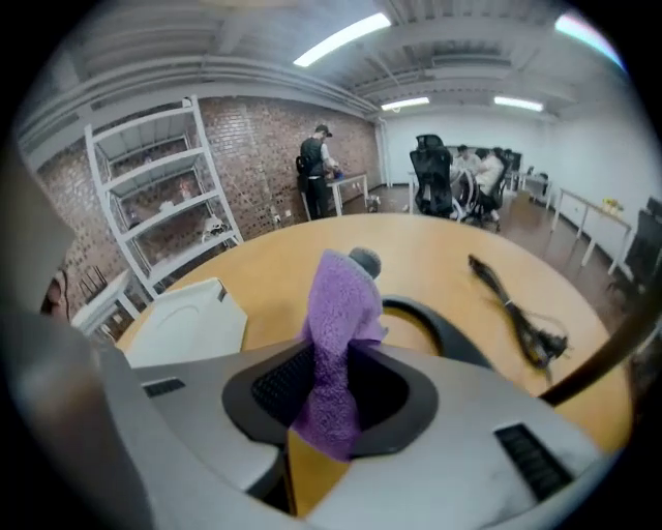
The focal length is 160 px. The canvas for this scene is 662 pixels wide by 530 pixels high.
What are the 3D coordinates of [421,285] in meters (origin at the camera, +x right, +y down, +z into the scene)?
(0.122, 0.033, 0.194)

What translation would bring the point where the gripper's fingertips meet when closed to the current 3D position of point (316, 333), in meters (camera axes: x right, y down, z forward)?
(-0.003, -0.005, -0.011)

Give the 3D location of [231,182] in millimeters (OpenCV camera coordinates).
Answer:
(-1312, -1020, 1696)

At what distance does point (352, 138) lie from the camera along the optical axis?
10.609 ft

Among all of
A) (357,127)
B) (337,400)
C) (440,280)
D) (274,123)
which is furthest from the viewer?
(357,127)

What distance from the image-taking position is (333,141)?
9.252ft

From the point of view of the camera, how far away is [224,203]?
1.242 meters

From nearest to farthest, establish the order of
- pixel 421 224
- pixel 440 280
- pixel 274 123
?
pixel 440 280 < pixel 421 224 < pixel 274 123

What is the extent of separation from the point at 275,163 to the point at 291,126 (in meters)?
0.728

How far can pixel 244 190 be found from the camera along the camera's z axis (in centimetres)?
187.3

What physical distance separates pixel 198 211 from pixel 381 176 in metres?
5.120

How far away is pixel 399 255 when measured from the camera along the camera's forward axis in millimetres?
260

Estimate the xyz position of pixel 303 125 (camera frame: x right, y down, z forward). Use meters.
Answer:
(-0.497, -2.366, 2.197)

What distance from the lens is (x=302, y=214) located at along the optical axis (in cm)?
279.6

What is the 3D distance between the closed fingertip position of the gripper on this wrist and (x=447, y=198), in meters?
1.784

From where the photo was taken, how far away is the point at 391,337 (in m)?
0.141

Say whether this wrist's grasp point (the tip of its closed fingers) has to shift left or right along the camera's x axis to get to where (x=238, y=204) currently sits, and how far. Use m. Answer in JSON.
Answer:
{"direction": "left", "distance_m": 1.263}

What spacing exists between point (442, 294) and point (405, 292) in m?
0.048

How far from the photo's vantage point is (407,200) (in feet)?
9.664

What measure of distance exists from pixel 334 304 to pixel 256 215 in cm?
241.1

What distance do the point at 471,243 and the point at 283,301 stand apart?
361mm

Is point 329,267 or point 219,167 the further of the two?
point 219,167

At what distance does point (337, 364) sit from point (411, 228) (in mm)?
342

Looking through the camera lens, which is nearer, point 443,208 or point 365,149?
point 443,208

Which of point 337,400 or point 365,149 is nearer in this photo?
point 337,400

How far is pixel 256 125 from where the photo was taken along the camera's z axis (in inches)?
64.73

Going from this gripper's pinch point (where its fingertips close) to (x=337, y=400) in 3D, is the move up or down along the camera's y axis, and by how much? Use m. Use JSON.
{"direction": "down", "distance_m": 0.041}
